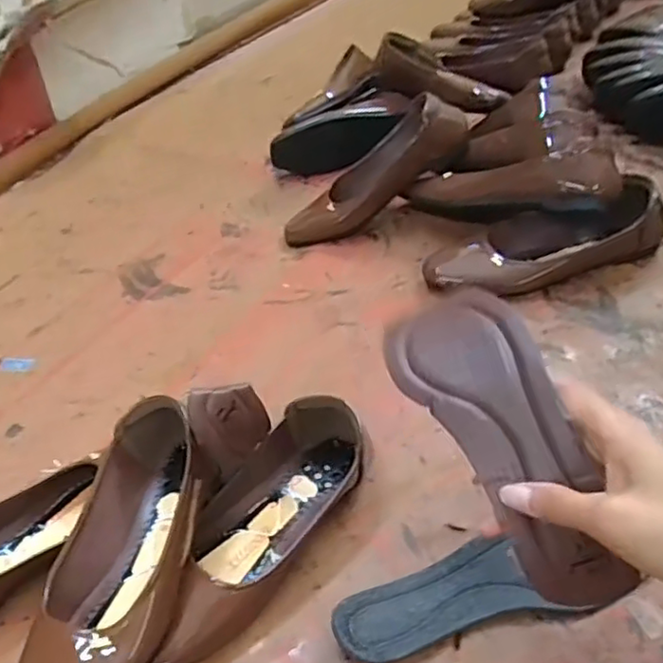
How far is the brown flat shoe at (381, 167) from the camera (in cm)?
79.0
